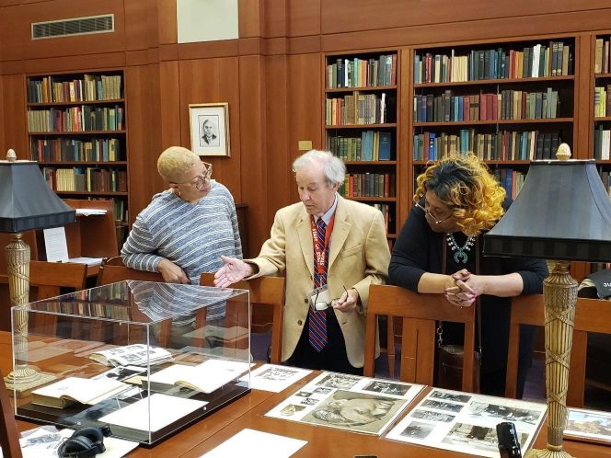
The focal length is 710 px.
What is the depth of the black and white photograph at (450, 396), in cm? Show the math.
Opposite edges: (429, 392), (470, 398)
Real size ≈ 13.8 cm
Size in the image = √((470 − 429)² + (398 − 392)²) = 41 px
Depth = focal length × real size ÷ size in the image = 710 × 13.8 ÷ 41 = 239.0 cm
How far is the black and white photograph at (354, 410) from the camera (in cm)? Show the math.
Opposite edges: (301, 421), (407, 401)
Real size ≈ 33.1 cm
Size in the image = √((407 − 301)² + (421 − 401)²) = 108 px
Depth = focal length × real size ÷ size in the image = 710 × 33.1 ÷ 108 = 217.6 cm
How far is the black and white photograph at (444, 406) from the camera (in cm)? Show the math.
Opposite edges: (421, 402), (462, 409)
Real size ≈ 13.0 cm
Size in the image = √((462 − 421)² + (409 − 402)²) = 42 px
Depth = focal length × real size ÷ size in the image = 710 × 13.0 ÷ 42 = 219.8 cm
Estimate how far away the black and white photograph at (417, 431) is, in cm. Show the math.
Opposite edges: (401, 434), (433, 426)
Real size ≈ 9.6 cm
Size in the image = √((433 − 401)² + (434 − 426)²) = 33 px
Depth = focal length × real size ÷ size in the image = 710 × 9.6 ÷ 33 = 206.5 cm
